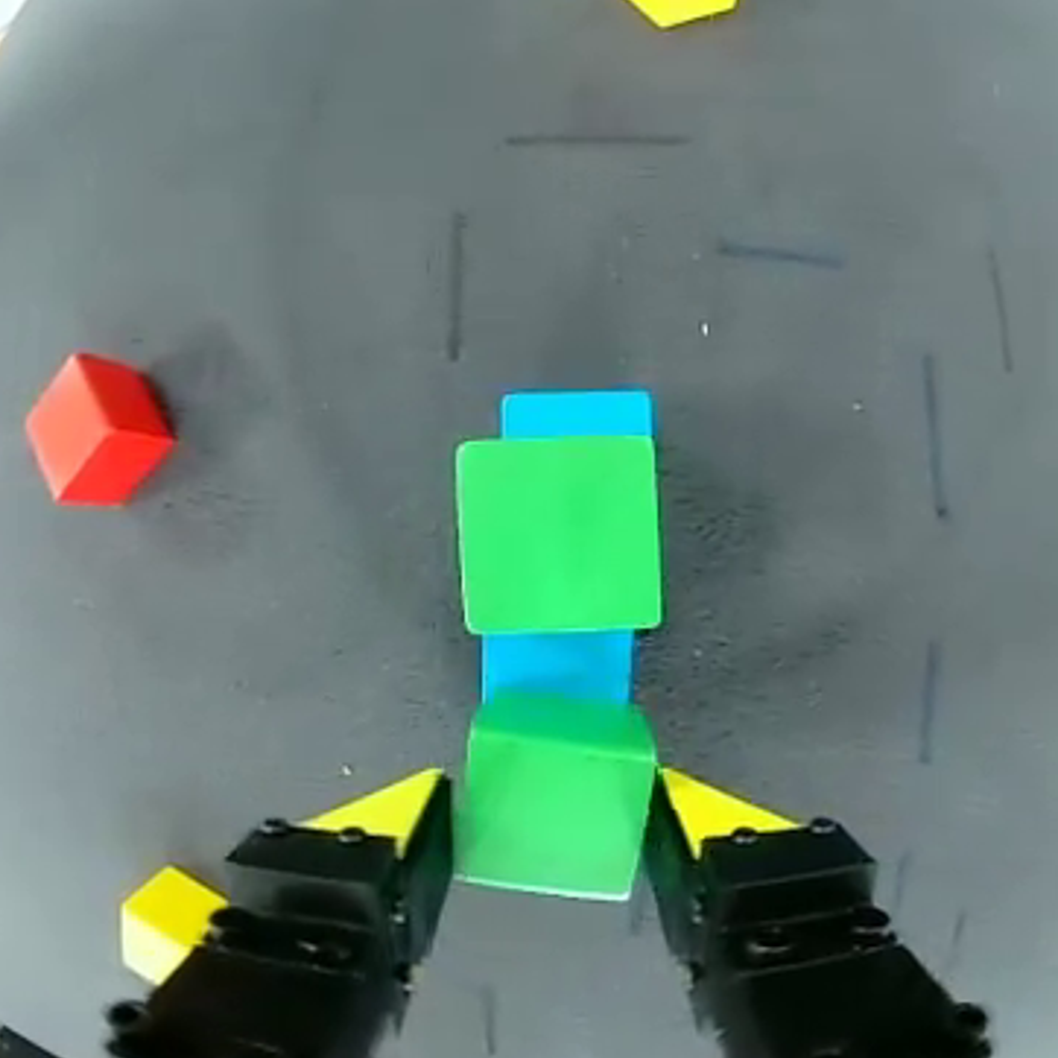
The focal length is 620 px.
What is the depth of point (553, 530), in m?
0.092
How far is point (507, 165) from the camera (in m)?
0.148
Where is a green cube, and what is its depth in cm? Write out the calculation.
Location: (556, 515)
Edge pixels: (460, 537), (659, 531)
Size in the image = √((659 - 460)² + (537 - 531)²) = 199 px
Physical size ≈ 3.0 cm
Distance from the camera = focal length · physical size / size in the image = 620 · 3.0 / 199 = 9.3 cm
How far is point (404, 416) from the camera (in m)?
0.151
